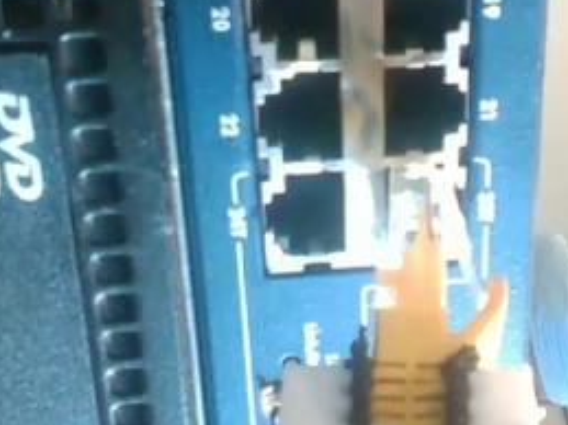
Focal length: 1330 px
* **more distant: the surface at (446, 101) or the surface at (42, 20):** the surface at (446, 101)
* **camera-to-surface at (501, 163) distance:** 167 millimetres
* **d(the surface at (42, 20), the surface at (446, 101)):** 50 millimetres
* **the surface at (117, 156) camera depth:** 151 millimetres
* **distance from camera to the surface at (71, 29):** 142 millimetres
